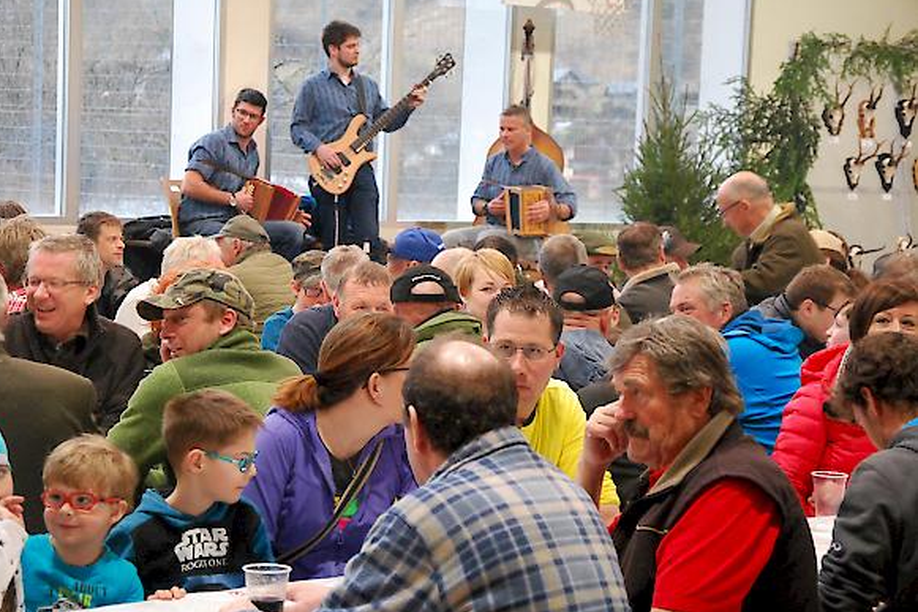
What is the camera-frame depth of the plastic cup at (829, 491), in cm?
422.7
